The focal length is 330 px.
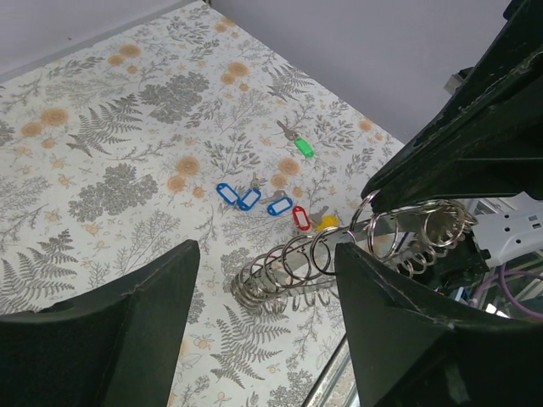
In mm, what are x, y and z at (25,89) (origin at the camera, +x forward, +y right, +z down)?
(564, -430, -205)

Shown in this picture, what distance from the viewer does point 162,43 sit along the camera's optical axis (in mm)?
699

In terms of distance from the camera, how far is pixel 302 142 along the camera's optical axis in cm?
65.2

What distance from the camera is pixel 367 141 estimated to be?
0.697m

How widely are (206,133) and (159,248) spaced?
9.31 inches

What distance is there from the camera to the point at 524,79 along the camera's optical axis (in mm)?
112

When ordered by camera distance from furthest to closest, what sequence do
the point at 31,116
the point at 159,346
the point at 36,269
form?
the point at 31,116
the point at 36,269
the point at 159,346

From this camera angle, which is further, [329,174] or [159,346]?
[329,174]

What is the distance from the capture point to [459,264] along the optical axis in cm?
43.3

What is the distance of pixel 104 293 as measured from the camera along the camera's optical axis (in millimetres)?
85

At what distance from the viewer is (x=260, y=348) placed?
45.1cm

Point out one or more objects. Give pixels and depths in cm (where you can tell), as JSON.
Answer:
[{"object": "desk", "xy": [103, 127], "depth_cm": 56.3}, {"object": "keys", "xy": [280, 206], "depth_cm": 56.5}, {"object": "keyring", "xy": [293, 264]}]

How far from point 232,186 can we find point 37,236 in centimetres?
29.2

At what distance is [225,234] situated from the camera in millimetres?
520

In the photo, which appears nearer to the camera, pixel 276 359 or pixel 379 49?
pixel 276 359

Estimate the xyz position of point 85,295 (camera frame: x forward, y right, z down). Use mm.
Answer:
(85, -49, 23)

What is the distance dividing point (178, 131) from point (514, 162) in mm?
549

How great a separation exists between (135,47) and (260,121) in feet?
1.008
